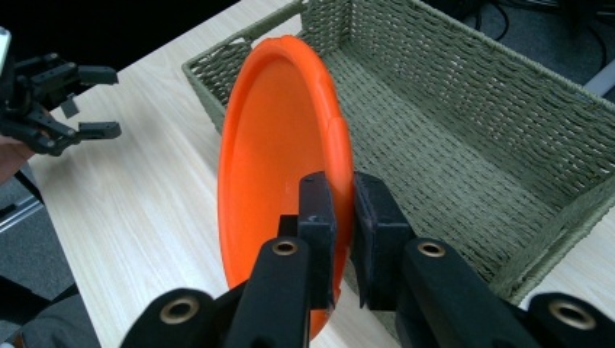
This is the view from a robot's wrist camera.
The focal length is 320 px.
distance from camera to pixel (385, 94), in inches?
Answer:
Approximately 17.7in
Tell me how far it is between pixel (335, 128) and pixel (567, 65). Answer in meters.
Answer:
Approximately 1.868m
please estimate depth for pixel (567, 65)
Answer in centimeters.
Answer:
Approximately 144.6cm
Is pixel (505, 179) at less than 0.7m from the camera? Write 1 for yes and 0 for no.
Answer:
1
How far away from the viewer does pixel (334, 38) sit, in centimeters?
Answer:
Approximately 47.8cm
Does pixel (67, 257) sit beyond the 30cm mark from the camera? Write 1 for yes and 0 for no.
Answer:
1
